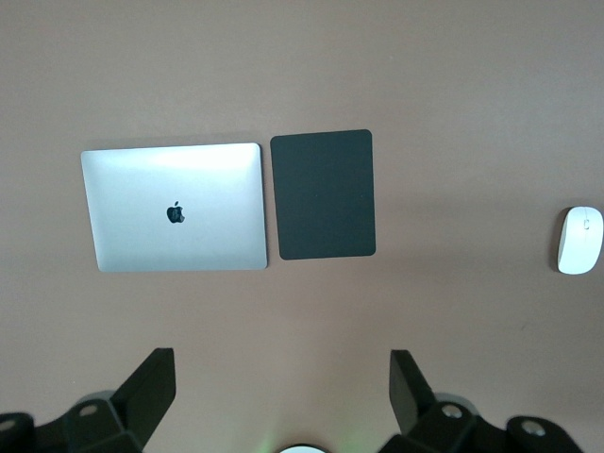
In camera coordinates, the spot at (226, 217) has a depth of 62 centimetres.
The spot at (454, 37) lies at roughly 55 centimetres from the camera.
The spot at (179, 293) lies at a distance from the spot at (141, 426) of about 56 centimetres.
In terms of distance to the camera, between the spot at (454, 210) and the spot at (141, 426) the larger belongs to the spot at (454, 210).
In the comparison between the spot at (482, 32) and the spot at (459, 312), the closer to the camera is the spot at (482, 32).
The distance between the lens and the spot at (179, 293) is 66 centimetres.
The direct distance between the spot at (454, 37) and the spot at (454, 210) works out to 27 centimetres.
